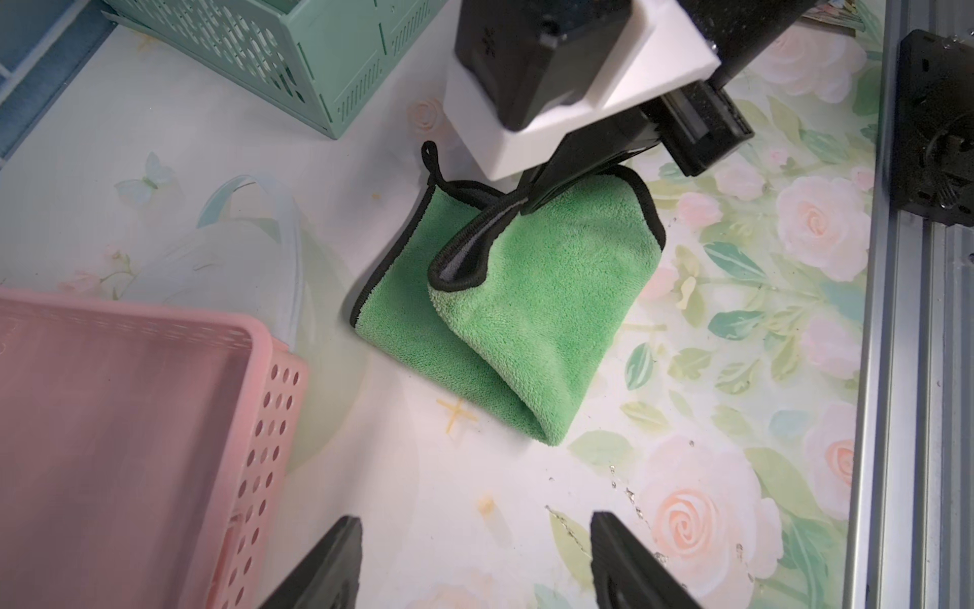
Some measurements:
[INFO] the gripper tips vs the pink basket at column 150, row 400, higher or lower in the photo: lower
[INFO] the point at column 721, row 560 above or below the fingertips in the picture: below
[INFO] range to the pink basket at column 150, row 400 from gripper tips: 0.269 m
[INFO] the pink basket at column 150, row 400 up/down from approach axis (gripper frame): 0.068 m down
